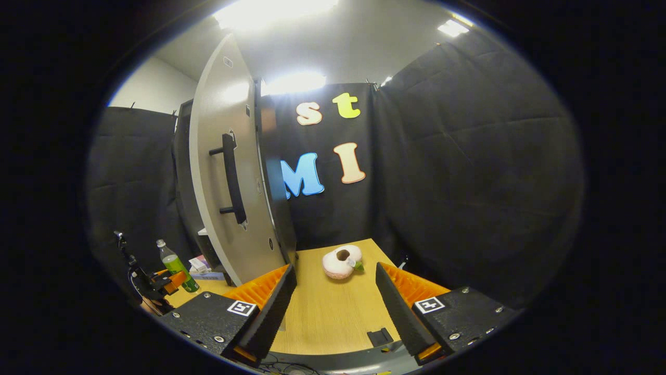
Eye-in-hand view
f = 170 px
### Please compare the spot at [271, 308] and the spot at [374, 95] and say which is nearer to the camera.
spot at [271, 308]

### Of the two, the spot at [411, 141] and the spot at [316, 178], which one is farther back?
spot at [316, 178]

### Now find how far the spot at [271, 308] is from the spot at [424, 116]. Report lengths in cm. Leave out the unit.
91.0

### What's the depth of the spot at [424, 116] in this frame (cm)? Leave out the unit.
65.9

### Now determine: the spot at [349, 117] or the spot at [441, 133], which is farther from the camera?
spot at [349, 117]

